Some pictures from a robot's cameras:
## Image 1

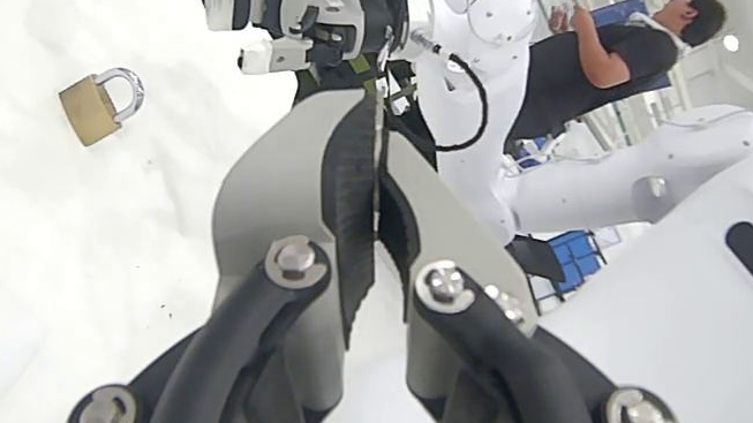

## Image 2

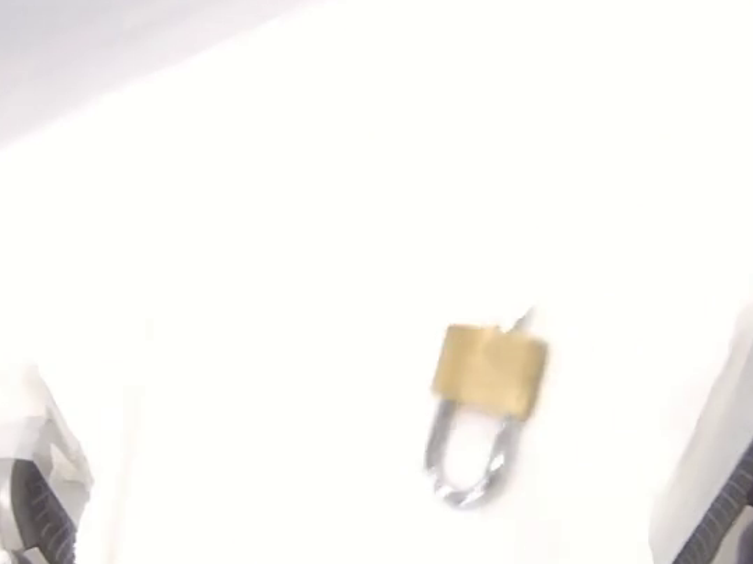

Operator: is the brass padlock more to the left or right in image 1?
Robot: left
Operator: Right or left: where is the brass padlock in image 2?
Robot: right
